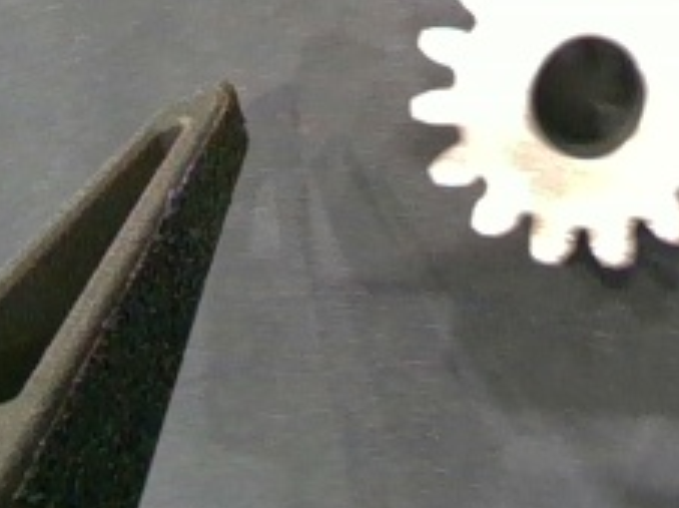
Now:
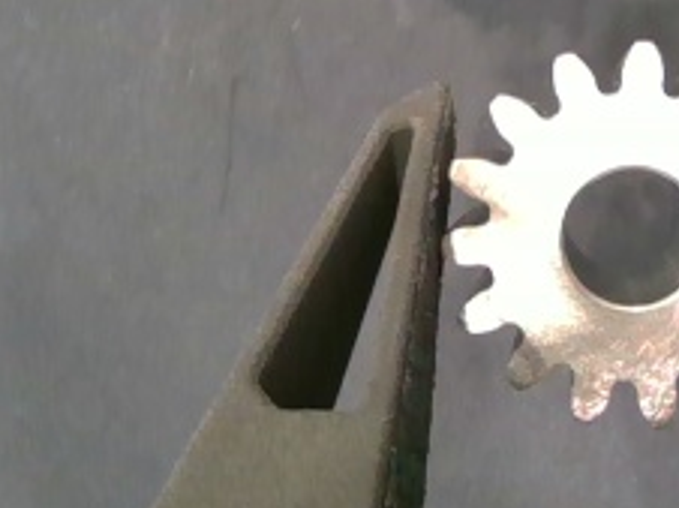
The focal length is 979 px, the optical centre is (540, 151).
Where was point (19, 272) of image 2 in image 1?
[119, 70]
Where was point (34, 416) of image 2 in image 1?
hidden
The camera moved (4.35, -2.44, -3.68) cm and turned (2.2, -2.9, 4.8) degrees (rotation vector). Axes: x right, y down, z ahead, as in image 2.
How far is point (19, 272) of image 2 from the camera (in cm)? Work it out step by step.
Match in image 1: (119, 70)
Lens distortion: small
Without the rotation = (119, 70) rotated by (-2.2, 2.9, -4.8) degrees = (174, 142)
Disparity in x = 174 − 19 = 155 px
Pixels from centre = 174 − 540 = -366 px
Depth = (focal length × move right − pixels from centre × move ahead) ÷ disparity = (979 × 4.35 − (-366) × (-3.68)) ÷ 155 = (4258.65 − 1346.88) ÷ 155 = 2911.77 ÷ 155 = 18.8 cm
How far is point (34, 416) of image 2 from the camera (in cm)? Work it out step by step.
Match in image 1: hidden, so can't triangulate
Estimated depth ≈ 18.8 cm
